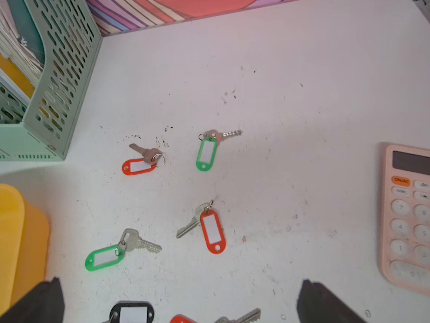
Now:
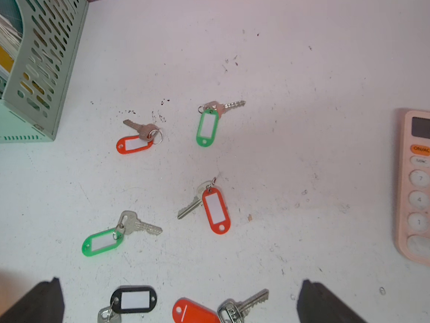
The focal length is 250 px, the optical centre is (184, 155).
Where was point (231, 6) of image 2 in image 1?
[231, 45]
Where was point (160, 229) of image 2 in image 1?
[160, 247]
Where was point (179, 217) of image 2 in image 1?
[177, 236]
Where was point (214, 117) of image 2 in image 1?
[213, 144]
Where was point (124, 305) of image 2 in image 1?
[122, 320]
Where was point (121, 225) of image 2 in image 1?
[123, 242]
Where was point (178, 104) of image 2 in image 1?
[180, 131]
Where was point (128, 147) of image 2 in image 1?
[133, 169]
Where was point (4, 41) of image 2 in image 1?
[28, 70]
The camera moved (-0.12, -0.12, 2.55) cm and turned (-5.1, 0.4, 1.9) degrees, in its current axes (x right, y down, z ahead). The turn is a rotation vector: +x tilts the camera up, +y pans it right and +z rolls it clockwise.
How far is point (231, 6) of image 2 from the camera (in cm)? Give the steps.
Match in image 1: (231, 45)
Lens distortion: small, but non-square pixels can throw off triangulation
Depth by eye ≈ 38.7 cm
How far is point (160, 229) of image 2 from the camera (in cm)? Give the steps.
Match in image 1: (160, 247)
Lens distortion: small, but non-square pixels can throw off triangulation
Depth by eye ≈ 28.3 cm
